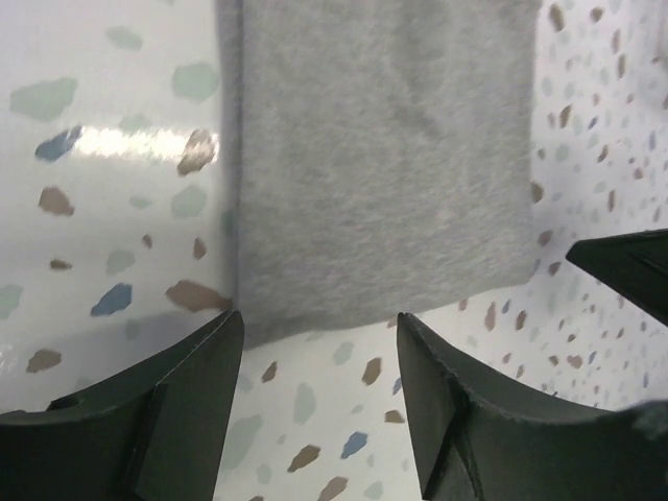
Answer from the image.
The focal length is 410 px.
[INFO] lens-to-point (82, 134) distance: 14.1 cm
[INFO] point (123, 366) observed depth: 15.6 cm
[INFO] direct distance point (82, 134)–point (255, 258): 8.0 cm
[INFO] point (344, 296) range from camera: 20.7 cm
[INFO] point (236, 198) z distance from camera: 17.5 cm
